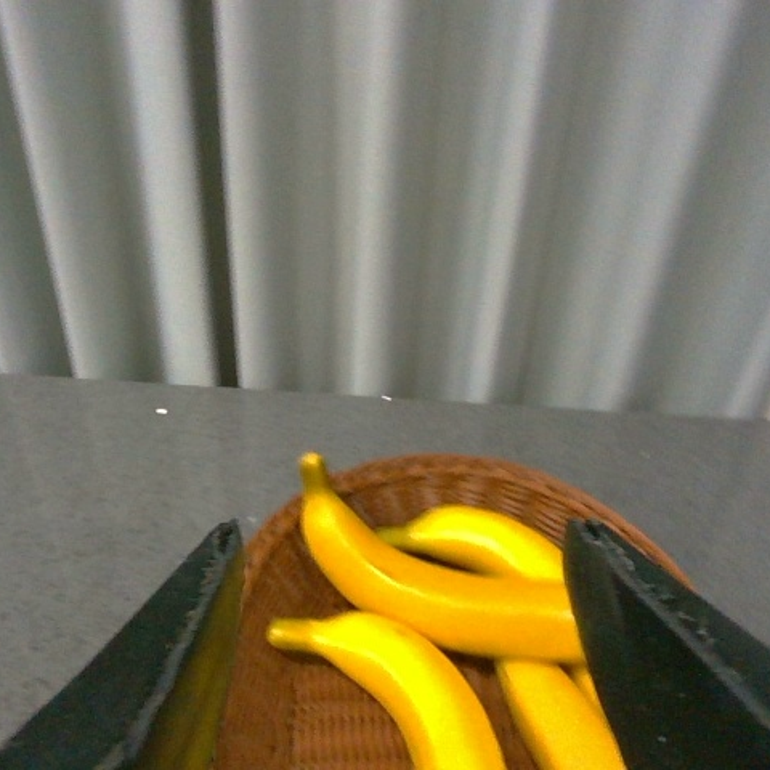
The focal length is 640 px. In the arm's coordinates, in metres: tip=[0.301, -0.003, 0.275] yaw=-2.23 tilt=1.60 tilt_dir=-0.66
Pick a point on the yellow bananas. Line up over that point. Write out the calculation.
Yellow bananas: at (441, 595)
Where the gripper would land: below the image
Error right in the image ≈ 0.052 m
Error up in the image ≈ 0.174 m
Image right, in the arm's axes = (cos(yaw), sin(yaw)) = (cos(-2.23), sin(-2.23)) = (-0.612, -0.790)
Image up, in the arm's axes = (-sin(yaw), cos(yaw)) = (0.790, -0.612)
Move = error right * image right + error up * image up = 0.052 * (-0.612, -0.790) + 0.174 * (0.790, -0.612) = (0.106, -0.148) m
Target = tip + move = (0.301, -0.003) + (0.106, -0.148) = (0.407, -0.151) m
Distance to move = sqrt(0.106^2 + (-0.148)^2) = 0.182 m
Lined up to begin with (within 0.02 m)? 0.182 >= 0.02, so no
